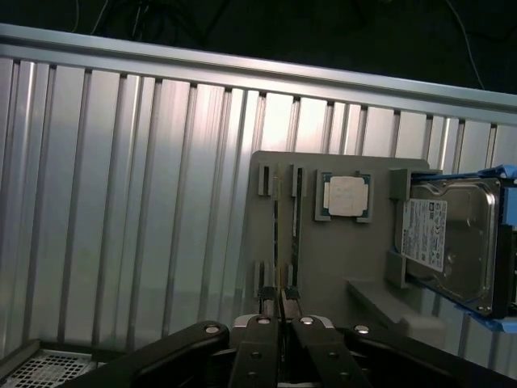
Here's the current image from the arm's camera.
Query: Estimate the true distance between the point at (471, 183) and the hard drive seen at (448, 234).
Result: 46 mm
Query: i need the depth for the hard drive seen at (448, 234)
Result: 265 mm
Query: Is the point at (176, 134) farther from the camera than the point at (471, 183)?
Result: Yes
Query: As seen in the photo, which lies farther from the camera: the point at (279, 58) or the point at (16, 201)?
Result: The point at (279, 58)
